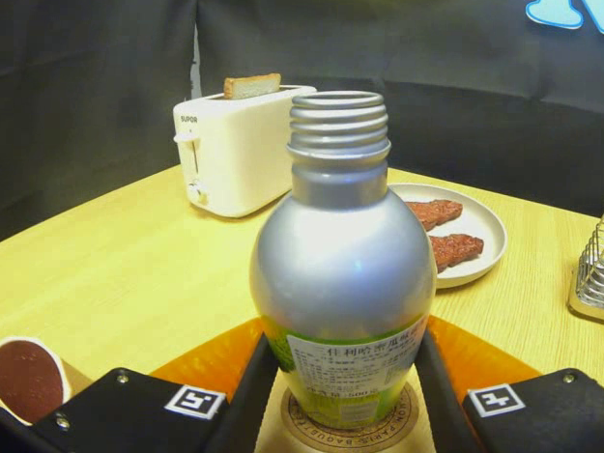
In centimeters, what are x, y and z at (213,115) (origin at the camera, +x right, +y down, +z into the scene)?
(-11.1, -14.9, 35.0)

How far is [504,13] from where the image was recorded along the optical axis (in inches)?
13.07

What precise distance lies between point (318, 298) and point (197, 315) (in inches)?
8.75

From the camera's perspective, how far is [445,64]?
18.06 inches

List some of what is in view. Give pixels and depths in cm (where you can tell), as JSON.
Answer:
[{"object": "table", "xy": [126, 270], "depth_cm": 33.3}, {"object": "orange mat", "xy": [212, 362], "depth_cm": 10.6}, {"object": "plate", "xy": [484, 220], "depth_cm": 32.5}, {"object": "white toaster", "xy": [238, 149], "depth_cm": 38.4}, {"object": "bottle", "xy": [342, 270], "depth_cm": 8.2}, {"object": "cup", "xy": [26, 379]}]

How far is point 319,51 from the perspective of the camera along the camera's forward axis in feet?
1.99

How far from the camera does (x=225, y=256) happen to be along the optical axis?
350 millimetres

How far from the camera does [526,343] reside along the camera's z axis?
191 millimetres

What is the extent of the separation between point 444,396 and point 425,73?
0.60 m

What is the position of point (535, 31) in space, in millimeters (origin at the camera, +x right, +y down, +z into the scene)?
(380, -367, 316)

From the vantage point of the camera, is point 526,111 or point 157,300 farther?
point 526,111

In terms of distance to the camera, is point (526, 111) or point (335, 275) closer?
point (335, 275)

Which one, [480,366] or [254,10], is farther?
[254,10]

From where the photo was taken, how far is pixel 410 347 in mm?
102

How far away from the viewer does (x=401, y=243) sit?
8.6cm

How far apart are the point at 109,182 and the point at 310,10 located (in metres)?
0.77

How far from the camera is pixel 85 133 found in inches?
27.67

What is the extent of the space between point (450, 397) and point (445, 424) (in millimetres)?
11
